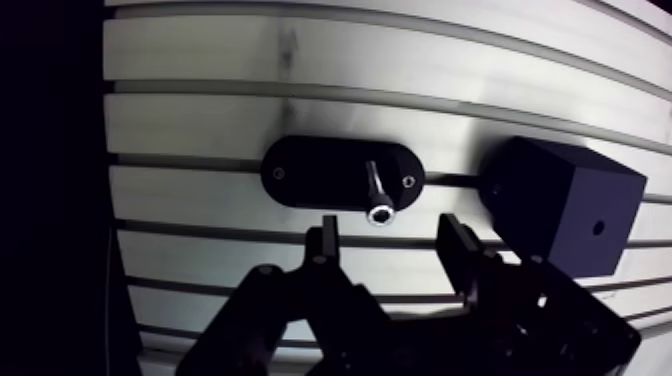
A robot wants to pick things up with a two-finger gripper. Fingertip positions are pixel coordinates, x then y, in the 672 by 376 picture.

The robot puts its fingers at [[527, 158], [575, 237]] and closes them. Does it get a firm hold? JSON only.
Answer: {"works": false, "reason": "finger_hits_object"}

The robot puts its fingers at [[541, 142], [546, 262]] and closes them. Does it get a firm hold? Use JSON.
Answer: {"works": true}

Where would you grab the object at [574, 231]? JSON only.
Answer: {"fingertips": [[543, 262], [580, 139]]}

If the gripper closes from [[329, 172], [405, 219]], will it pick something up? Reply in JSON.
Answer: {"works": true}

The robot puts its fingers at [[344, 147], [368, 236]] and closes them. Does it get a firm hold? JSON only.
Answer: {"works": true}

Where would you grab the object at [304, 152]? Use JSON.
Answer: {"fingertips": [[371, 236], [387, 139]]}

